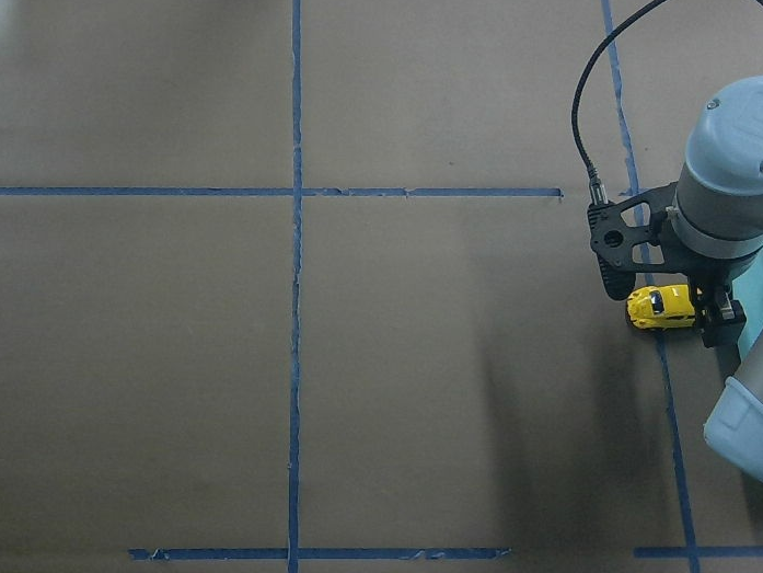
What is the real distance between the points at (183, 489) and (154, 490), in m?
0.029
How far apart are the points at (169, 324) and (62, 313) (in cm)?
11.8
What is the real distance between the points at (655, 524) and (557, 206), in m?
0.359
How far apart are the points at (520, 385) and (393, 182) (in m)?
0.274
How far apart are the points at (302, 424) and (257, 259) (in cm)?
19.3
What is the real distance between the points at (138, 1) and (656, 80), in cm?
66.5
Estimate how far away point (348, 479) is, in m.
0.785
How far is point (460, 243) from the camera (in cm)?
87.7
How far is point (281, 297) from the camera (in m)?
0.850
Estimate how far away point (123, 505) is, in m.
0.770
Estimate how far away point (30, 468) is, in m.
0.785
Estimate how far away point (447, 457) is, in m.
0.791
